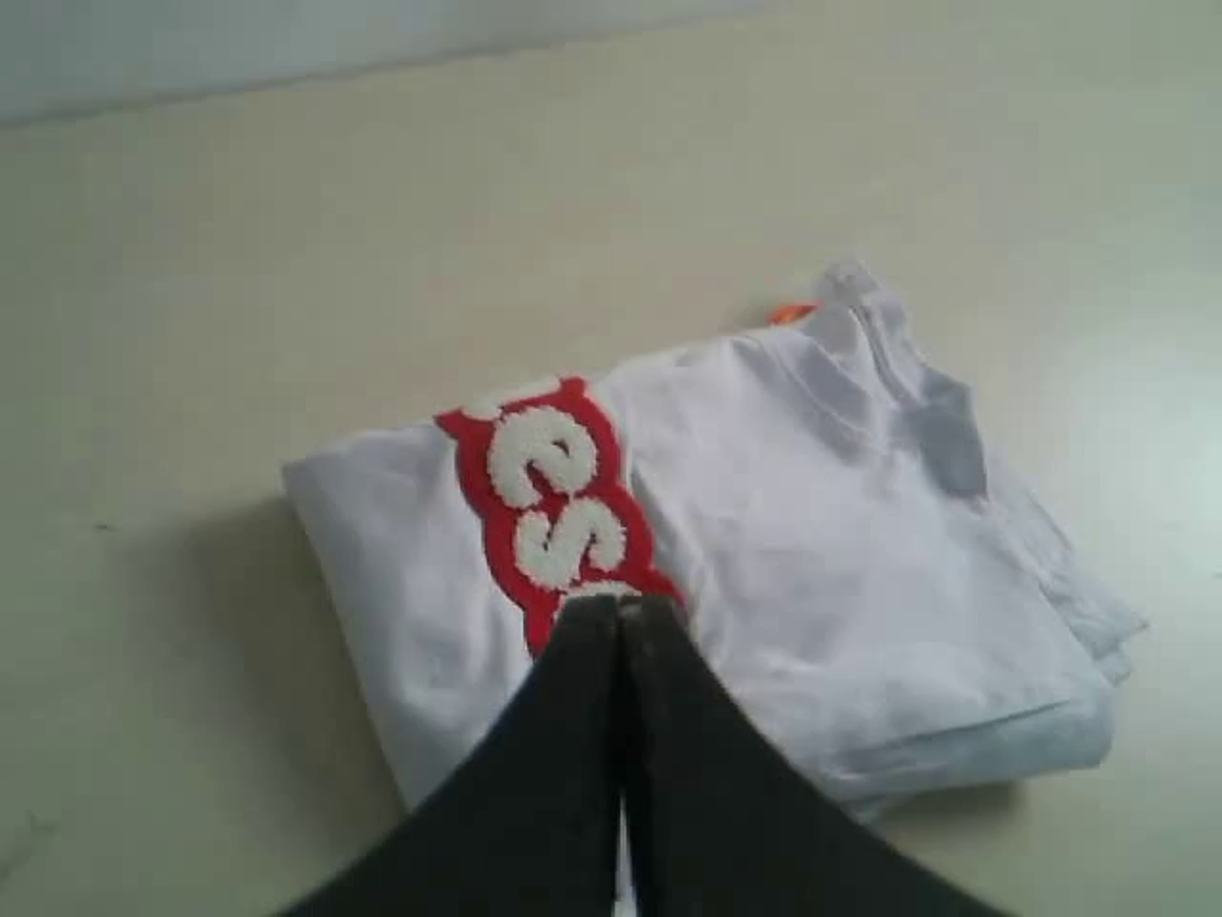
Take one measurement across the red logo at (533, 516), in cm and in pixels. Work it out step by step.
Actual size ≈ 6.3 cm
Opposite edges: (484, 536), (625, 481)
Size in pixels = sqrt((625 - 484)^2 + (536 - 481)^2) = 151 px
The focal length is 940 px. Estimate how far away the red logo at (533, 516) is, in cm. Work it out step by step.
Depth = focal length * actual size / size in pixels = 940 * 6.3 / 151 = 39.2 cm
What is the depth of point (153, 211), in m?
0.460
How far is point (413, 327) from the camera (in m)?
0.455
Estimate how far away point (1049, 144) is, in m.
0.650
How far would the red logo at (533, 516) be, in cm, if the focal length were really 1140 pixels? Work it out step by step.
Depth = focal length * actual size / size in pixels = 1140 * 6.3 / 151 = 47.6 cm
